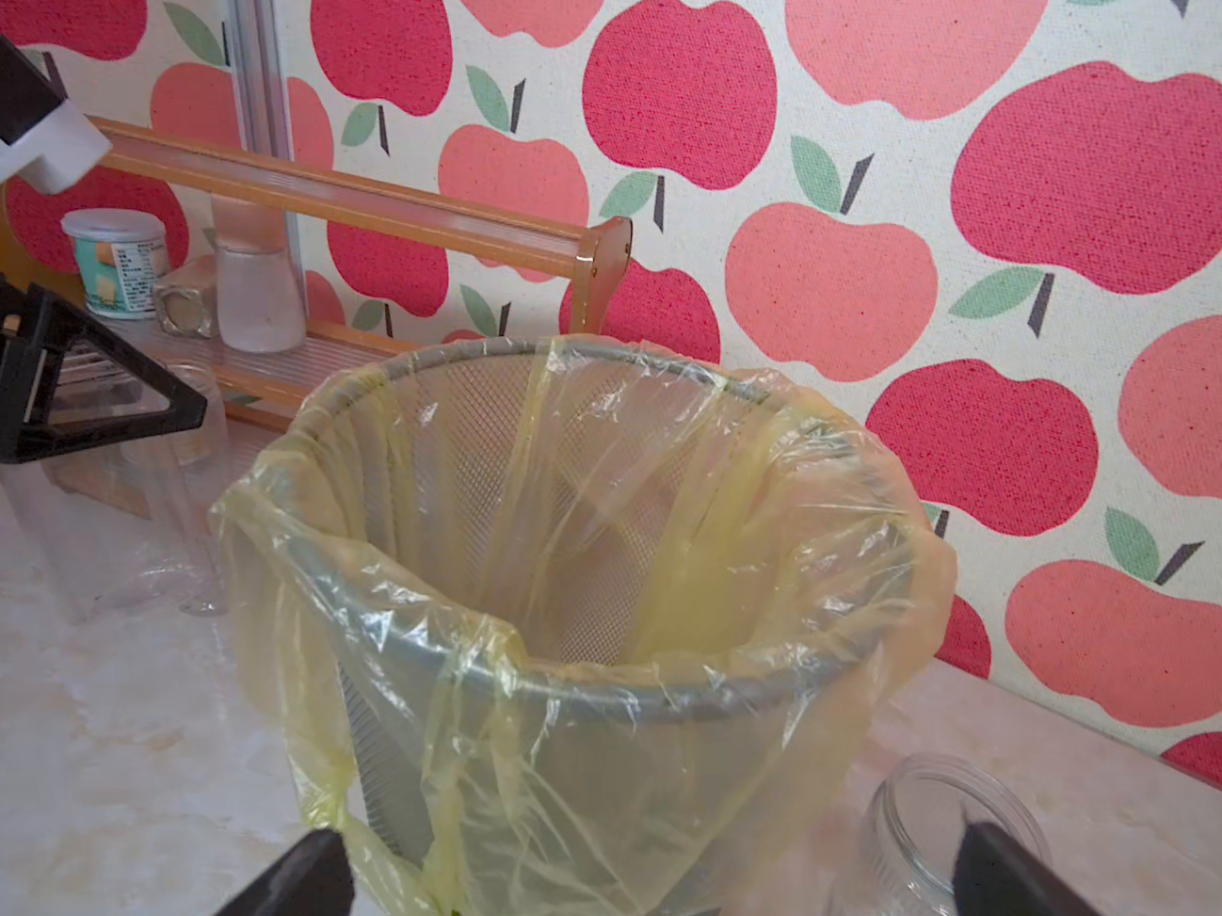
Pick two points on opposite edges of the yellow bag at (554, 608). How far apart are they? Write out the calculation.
True size ≈ 22.6 cm
Edge pixels: (312, 396), (803, 827)
Size in pixels = sqrt((803 - 312)^2 + (827 - 396)^2) = 653 px
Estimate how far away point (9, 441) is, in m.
0.227
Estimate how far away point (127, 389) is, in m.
0.266
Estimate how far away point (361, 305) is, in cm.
75.7
